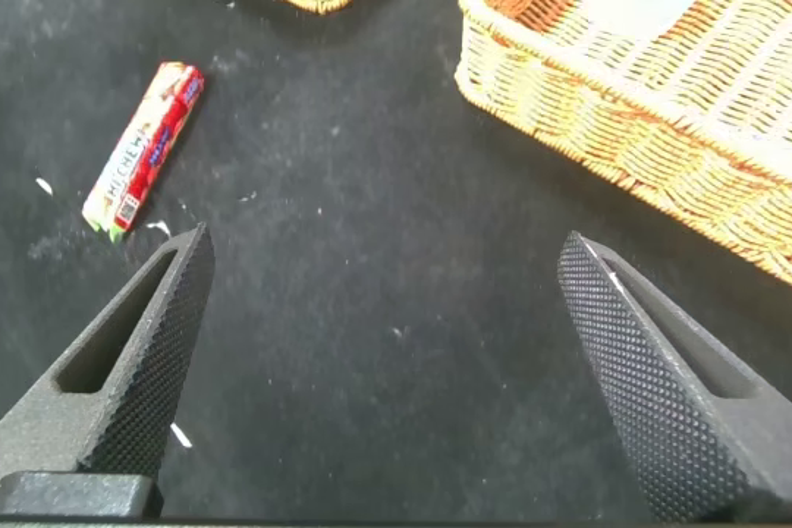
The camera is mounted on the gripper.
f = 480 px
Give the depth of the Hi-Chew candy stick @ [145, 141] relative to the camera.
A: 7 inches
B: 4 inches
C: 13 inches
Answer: C
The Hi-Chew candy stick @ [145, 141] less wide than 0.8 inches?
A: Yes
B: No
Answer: B
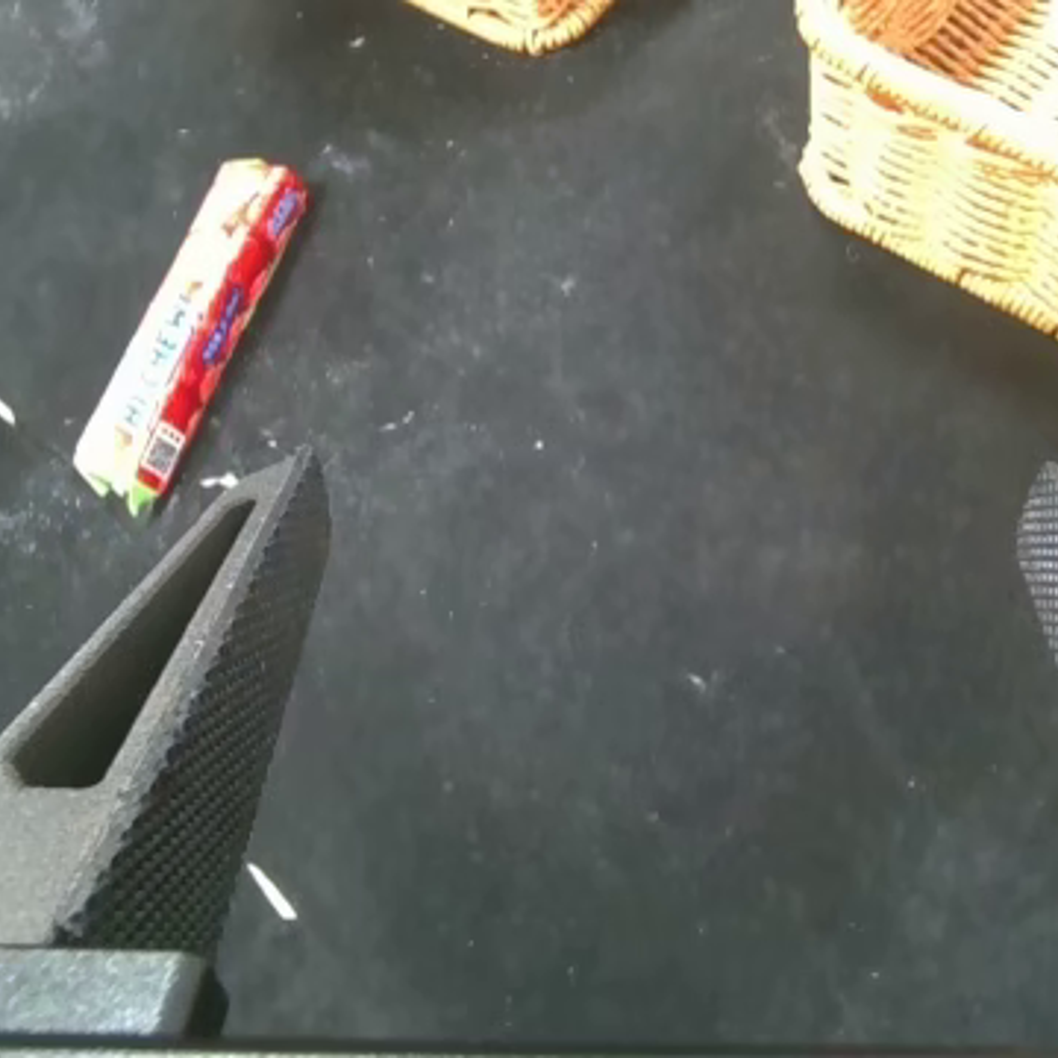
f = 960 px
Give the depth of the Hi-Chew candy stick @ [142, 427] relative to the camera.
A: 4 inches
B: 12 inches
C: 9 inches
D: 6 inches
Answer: B
